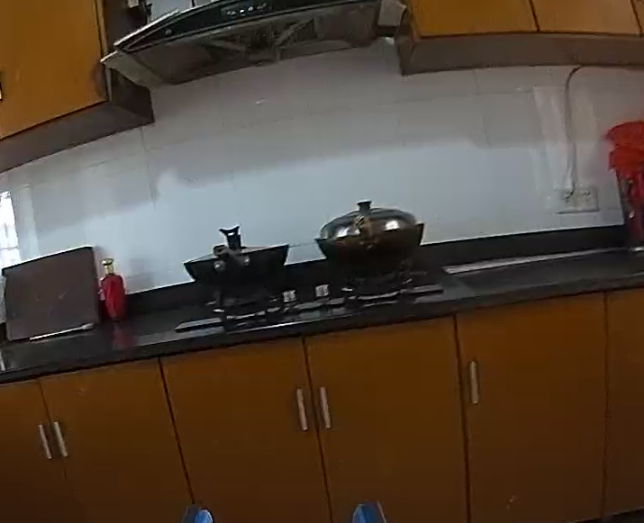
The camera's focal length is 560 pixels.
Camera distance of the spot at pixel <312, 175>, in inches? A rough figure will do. Around 75 in
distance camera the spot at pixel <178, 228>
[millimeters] Around 1942 mm
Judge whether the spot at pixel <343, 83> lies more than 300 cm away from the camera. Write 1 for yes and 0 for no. 0
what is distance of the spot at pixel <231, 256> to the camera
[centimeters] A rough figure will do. Around 148 cm
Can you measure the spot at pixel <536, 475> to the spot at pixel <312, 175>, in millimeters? Around 1198 mm
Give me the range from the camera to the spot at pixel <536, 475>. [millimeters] Around 1352 mm
